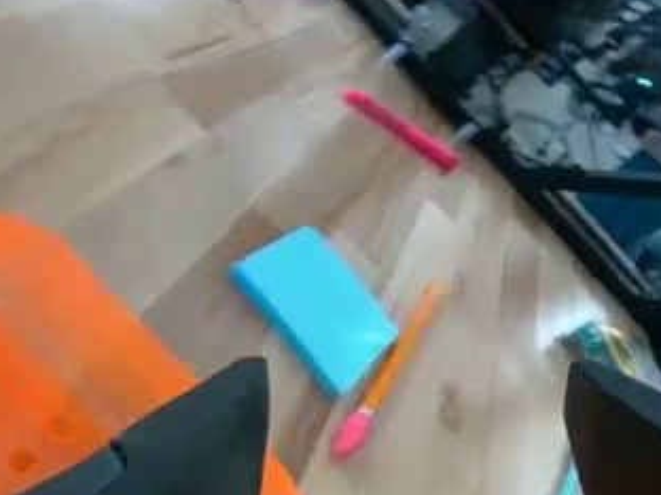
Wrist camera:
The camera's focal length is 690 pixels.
the depth at the spot at (231, 60)? Use a full sentence.
=> By my estimate, the spot at (231, 60) is 449 mm from the camera.
I'm trying to tell which is farther from the camera, the spot at (253, 493) or the spot at (469, 271). Use a full sentence.
=> From the camera's viewpoint, the farther of the spot at (253, 493) and the spot at (469, 271) is the spot at (469, 271).
Is the spot at (384, 13) set back farther from the camera than the spot at (200, 257)? (yes/no)
=> Yes
checking depth order, the spot at (397, 187) or the spot at (634, 477) nearer the camera? Use a full sentence.
=> Comparing how far the spot at (397, 187) and the spot at (634, 477) are from the camera, the nearer is the spot at (634, 477).
From the spot at (634, 477), how far is the spot at (384, 13)? Use a full sentence.
=> Taking depth into account, the spot at (634, 477) and the spot at (384, 13) are 690 mm apart.
